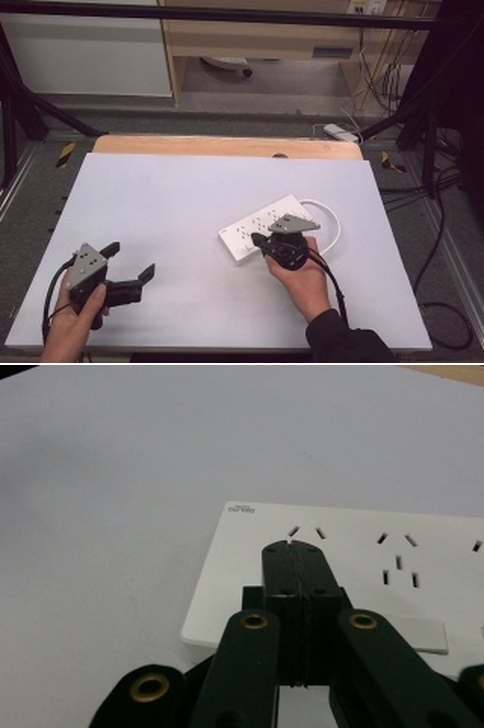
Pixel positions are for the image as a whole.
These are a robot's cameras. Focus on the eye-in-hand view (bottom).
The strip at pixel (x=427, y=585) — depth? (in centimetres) 14.0
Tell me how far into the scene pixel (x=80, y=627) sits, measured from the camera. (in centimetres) 17.6
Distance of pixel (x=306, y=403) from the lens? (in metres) 0.296
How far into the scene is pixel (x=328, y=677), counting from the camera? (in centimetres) 7.9
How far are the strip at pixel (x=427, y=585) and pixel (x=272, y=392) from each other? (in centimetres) 24.7
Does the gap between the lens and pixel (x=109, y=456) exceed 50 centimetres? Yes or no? no
